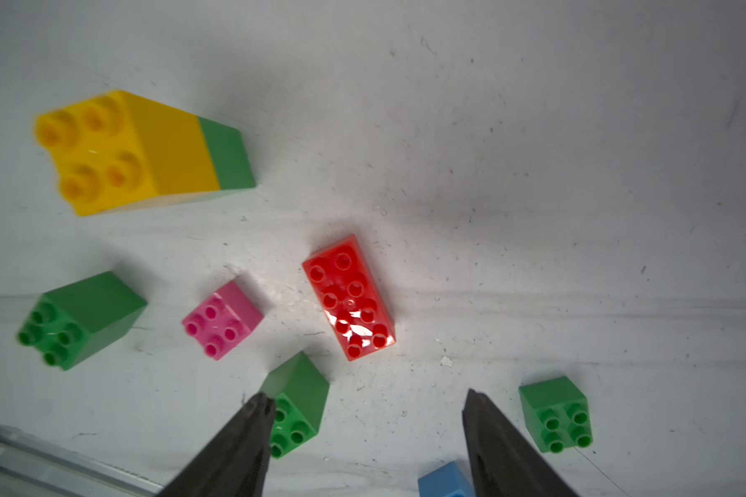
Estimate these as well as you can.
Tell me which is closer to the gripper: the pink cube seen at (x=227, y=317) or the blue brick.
The pink cube.
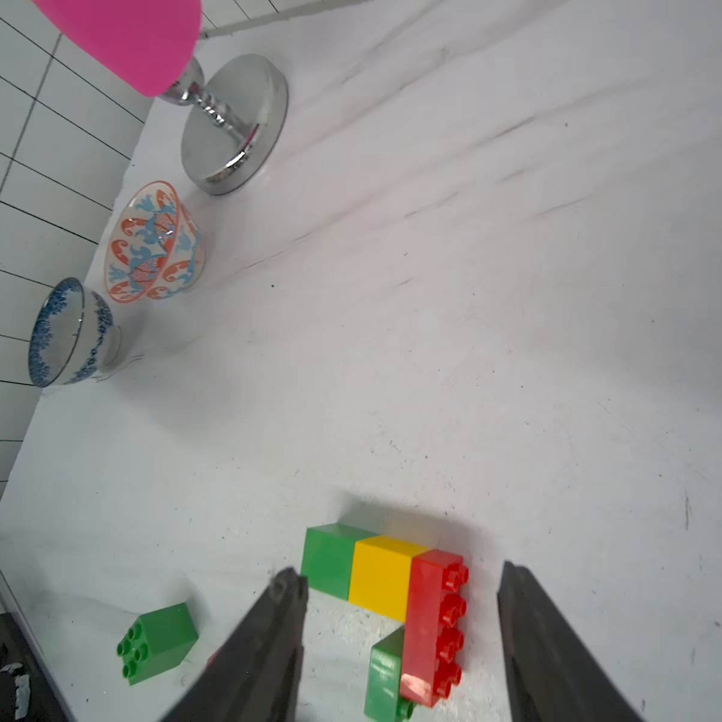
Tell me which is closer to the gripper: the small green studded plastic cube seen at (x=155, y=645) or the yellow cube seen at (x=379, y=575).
The yellow cube.
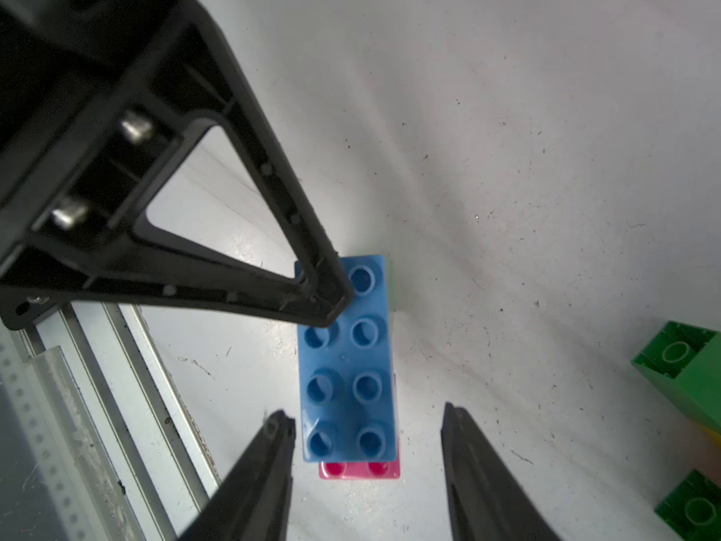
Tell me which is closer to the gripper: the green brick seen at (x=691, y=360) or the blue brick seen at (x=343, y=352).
The blue brick.
